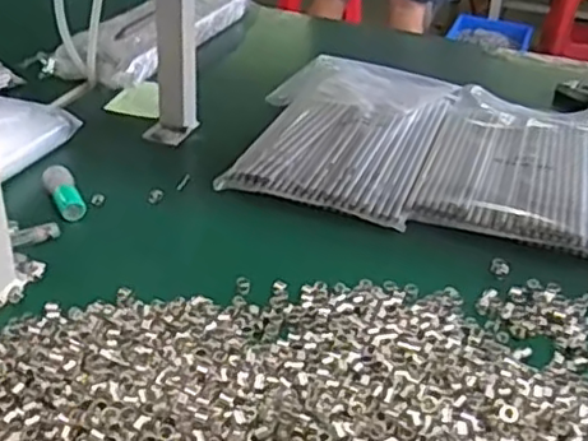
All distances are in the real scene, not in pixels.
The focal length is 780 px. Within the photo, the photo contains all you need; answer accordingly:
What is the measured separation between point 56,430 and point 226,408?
0.099 m

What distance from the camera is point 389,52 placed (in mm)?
2198

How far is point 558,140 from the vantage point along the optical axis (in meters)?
0.864

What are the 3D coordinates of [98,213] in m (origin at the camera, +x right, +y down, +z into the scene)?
(-0.175, -0.006, 0.713)

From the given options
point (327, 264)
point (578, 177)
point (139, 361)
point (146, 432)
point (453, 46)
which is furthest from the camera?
point (453, 46)

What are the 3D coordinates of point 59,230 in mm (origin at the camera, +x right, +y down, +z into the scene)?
(-200, 8, 678)

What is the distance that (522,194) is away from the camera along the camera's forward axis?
29.90 inches

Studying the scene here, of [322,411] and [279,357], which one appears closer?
[322,411]

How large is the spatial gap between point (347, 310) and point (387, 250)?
0.104 meters

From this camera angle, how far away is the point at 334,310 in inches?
23.37

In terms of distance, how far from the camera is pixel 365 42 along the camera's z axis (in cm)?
223.2

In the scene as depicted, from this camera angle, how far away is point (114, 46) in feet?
3.253

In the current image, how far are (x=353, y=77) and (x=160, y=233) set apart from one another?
0.373m

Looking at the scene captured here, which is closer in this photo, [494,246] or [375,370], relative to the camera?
[375,370]

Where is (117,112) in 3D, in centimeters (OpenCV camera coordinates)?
(-20.3, -12.4, 91.3)

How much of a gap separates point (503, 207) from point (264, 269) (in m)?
0.251

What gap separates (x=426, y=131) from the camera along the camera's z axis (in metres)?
0.853

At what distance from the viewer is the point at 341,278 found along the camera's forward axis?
2.080 ft

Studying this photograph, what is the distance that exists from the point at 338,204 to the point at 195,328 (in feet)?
0.755

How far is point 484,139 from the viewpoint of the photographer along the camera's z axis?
851mm

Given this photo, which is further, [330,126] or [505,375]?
[330,126]

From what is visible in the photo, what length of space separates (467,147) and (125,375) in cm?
47.9

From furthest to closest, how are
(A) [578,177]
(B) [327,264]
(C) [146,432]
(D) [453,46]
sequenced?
(D) [453,46], (A) [578,177], (B) [327,264], (C) [146,432]
